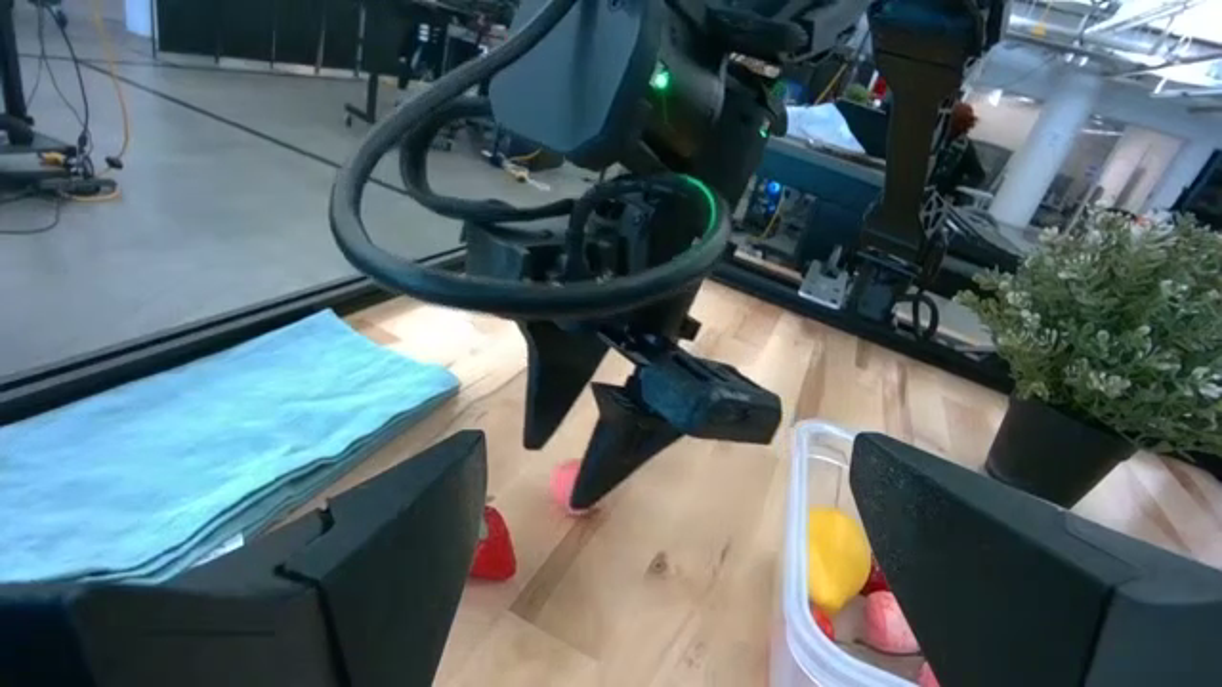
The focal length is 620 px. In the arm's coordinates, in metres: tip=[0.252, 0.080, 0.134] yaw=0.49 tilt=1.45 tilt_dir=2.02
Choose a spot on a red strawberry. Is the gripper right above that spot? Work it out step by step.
Red strawberry: pixel (493, 565)
Going straight down, the gripper lands: below the picture
Offset right in the picture ~ -0.028 m
Offset up in the picture ~ 0.113 m
Picture right, in the arm's axes = (cos(yaw), sin(yaw)) = (cos(0.49), sin(0.49)) = (0.882, 0.471)
Picture up, in the arm's axes = (-sin(yaw), cos(yaw)) = (-0.471, 0.882)
Move = offset right * picture right + offset up * picture up = -0.028 * (0.882, 0.471) + 0.113 * (-0.471, 0.882) = (-0.078, 0.086) m
Target = tip + move = (0.252, 0.080) + (-0.078, 0.086) = (0.174, 0.166) m
Distance to move = sqrt((-0.078)**2 + 0.086**2) = 0.116 m
Lined up (within 0.02 m)? 0.116 >= 0.02, so no
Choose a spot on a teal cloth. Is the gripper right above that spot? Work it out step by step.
Teal cloth: pixel (163, 466)
Going straight down, the gripper lands: below the picture
Offset right in the picture ~ -0.185 m
Offset up in the picture ~ 0.137 m
Picture right, in the arm's axes = (cos(yaw), sin(yaw)) = (cos(0.49), sin(0.49)) = (0.882, 0.471)
Picture up, in the arm's axes = (-sin(yaw), cos(yaw)) = (-0.471, 0.882)
Move = offset right * picture right + offset up * picture up = -0.185 * (0.882, 0.471) + 0.137 * (-0.471, 0.882) = (-0.228, 0.034) m
Target = tip + move = (0.252, 0.080) + (-0.228, 0.034) = (0.024, 0.114) m
Distance to move = sqrt((-0.228)**2 + 0.034**2) = 0.231 m
Lined up (within 0.02 m)? 0.231 >= 0.02, so no
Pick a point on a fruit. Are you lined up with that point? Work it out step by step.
Fruit: pixel (837, 546)
Going straight down, the gripper lands: below the picture
Offset right in the picture ~ 0.133 m
Offset up in the picture ~ 0.135 m
Picture right, in the arm's axes = (cos(yaw), sin(yaw)) = (cos(0.49), sin(0.49)) = (0.882, 0.471)
Picture up, in the arm's axes = (-sin(yaw), cos(yaw)) = (-0.471, 0.882)
Move = offset right * picture right + offset up * picture up = 0.133 * (0.882, 0.471) + 0.135 * (-0.471, 0.882) = (0.054, 0.182) m
Target = tip + move = (0.252, 0.080) + (0.054, 0.182) = (0.306, 0.262) m
Distance to move = sqrt(0.054**2 + 0.182**2) = 0.190 m
Lined up (within 0.02 m)? 0.190 >= 0.02, so no
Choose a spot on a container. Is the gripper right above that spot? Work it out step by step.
Container: pixel (812, 661)
Going straight down, the gripper lands: below the picture
Offset right in the picture ~ 0.088 m
Offset up in the picture ~ 0.053 m
Picture right, in the arm's axes = (cos(yaw), sin(yaw)) = (cos(0.49), sin(0.49)) = (0.882, 0.471)
Picture up, in the arm's axes = (-sin(yaw), cos(yaw)) = (-0.471, 0.882)
Move = offset right * picture right + offset up * picture up = 0.088 * (0.882, 0.471) + 0.053 * (-0.471, 0.882) = (0.053, 0.088) m
Target = tip + move = (0.252, 0.080) + (0.053, 0.088) = (0.305, 0.168) m
Distance to move = sqrt(0.053**2 + 0.088**2) = 0.103 m
Lined up (within 0.02 m)? 0.103 >= 0.02, so no
